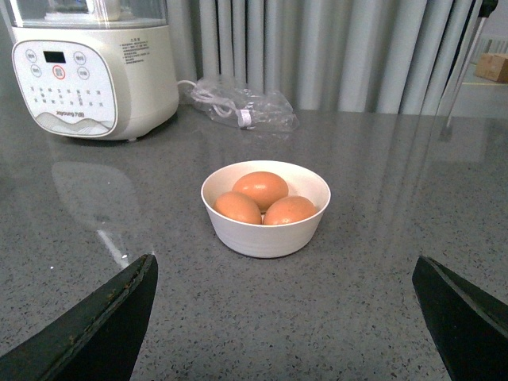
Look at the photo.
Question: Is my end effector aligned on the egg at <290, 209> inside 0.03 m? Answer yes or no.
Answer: no

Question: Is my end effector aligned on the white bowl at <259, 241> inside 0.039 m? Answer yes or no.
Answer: no

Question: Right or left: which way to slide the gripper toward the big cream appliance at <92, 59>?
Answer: Left for the big cream appliance at <92, 59>.

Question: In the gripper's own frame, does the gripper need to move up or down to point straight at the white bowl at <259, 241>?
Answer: Shift down.

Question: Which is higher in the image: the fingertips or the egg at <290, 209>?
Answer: The egg at <290, 209> is higher in the image.

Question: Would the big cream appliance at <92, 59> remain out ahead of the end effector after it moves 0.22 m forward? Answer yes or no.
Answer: yes

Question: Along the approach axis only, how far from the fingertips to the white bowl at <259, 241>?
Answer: Roughly 126 mm ahead of the tips.

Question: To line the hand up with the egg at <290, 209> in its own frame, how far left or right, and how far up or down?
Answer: Move 21 mm to the right and 74 mm down.

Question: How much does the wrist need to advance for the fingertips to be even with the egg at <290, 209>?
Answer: The egg at <290, 209>: 147 mm.

